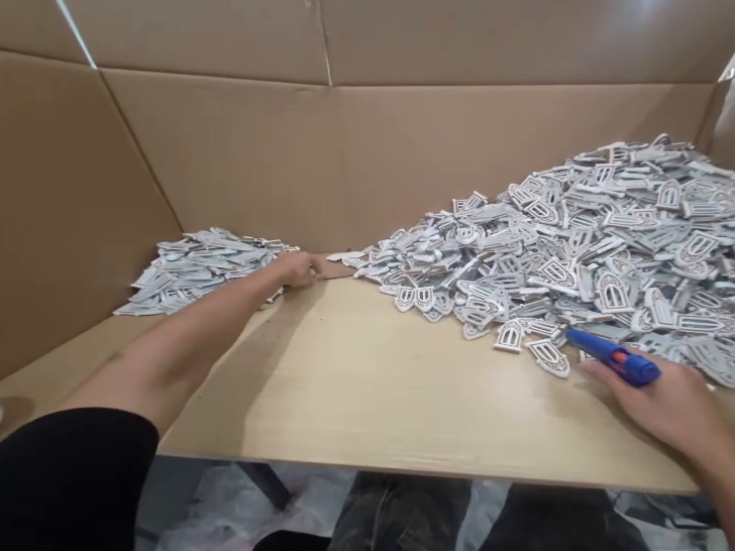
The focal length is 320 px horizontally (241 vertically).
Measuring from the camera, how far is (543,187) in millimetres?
579

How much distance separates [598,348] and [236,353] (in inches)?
18.00

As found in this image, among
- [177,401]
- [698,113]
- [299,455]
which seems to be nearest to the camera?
[177,401]

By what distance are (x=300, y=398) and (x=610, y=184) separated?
0.648 meters

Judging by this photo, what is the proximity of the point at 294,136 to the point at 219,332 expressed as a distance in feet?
1.857

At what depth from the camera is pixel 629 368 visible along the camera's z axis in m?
0.258

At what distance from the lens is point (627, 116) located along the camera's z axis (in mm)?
568

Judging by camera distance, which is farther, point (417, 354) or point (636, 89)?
point (636, 89)

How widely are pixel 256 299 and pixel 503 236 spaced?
1.325ft

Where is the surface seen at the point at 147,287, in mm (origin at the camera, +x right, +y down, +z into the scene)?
(-374, 30, 622)

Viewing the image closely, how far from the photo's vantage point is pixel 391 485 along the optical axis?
1.230ft

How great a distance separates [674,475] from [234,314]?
463 millimetres

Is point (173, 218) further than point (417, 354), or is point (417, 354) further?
point (173, 218)

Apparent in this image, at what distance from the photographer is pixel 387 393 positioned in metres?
0.374

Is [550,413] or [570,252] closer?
[550,413]

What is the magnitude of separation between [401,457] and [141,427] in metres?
0.213

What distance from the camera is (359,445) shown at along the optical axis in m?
0.310

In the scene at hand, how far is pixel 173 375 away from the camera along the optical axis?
0.905ft

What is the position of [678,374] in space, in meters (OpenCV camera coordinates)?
(0.281, 0.119, 0.245)

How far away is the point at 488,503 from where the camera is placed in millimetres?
705

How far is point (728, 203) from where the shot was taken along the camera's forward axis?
1.380 feet

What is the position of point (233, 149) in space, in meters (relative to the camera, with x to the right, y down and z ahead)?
(-0.256, -0.328, 0.696)

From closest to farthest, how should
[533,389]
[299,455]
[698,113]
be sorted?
1. [299,455]
2. [533,389]
3. [698,113]
